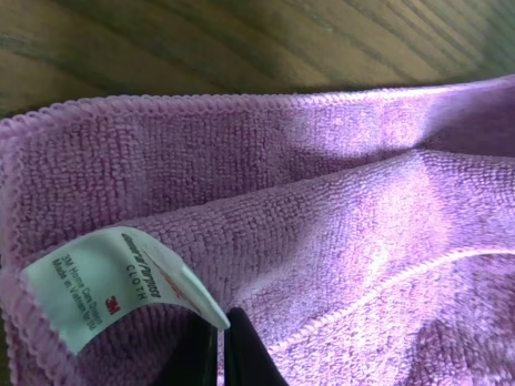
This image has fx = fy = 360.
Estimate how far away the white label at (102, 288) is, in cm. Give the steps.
Physical span ≈ 3.4 cm
Endpoints: (35, 300), (194, 274)
Apparent span = √((194 − 35)² + (300 − 274)²) = 161 px
Distance from the camera = focal length × physical span / apparent span = 360 × 3.4 / 161 = 7.6 cm
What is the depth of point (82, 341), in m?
0.080
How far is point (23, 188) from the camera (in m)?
0.078
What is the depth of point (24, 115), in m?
0.079
